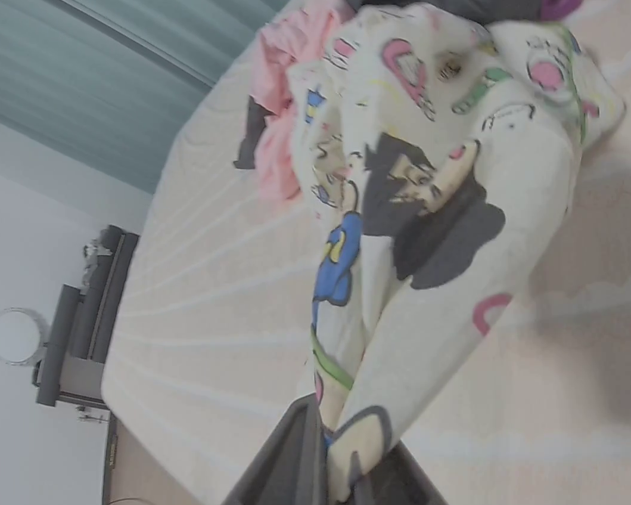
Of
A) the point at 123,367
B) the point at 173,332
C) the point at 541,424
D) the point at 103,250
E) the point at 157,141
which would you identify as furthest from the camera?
the point at 103,250

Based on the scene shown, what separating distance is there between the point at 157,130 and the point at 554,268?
243.8 centimetres

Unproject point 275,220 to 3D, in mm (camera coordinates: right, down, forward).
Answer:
(-55, -43, 418)

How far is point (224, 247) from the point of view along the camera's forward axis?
20.68 inches

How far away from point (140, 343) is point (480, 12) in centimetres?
98.4

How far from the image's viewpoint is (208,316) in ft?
1.603

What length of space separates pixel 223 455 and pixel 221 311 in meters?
0.202

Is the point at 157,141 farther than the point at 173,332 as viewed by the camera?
Yes

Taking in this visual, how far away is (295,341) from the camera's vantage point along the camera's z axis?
0.308 m

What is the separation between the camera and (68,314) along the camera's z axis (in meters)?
2.115

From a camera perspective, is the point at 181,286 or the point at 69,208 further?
the point at 69,208

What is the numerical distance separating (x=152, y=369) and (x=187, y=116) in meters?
1.793

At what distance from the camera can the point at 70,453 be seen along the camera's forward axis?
202.7 centimetres

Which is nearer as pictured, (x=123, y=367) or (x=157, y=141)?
(x=123, y=367)

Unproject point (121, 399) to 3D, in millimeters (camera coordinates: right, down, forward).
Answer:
(-591, 452, 804)

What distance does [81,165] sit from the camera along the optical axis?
237.4 centimetres

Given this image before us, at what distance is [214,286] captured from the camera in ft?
1.658

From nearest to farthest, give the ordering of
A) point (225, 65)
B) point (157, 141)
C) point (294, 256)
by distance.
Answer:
1. point (294, 256)
2. point (225, 65)
3. point (157, 141)

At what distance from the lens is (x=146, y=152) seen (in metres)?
2.245

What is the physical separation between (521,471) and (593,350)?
78 millimetres

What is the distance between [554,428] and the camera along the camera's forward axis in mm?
128

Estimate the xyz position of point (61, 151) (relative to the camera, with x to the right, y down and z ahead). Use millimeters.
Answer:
(-2320, -889, 2234)

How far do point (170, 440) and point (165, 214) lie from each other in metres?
0.802
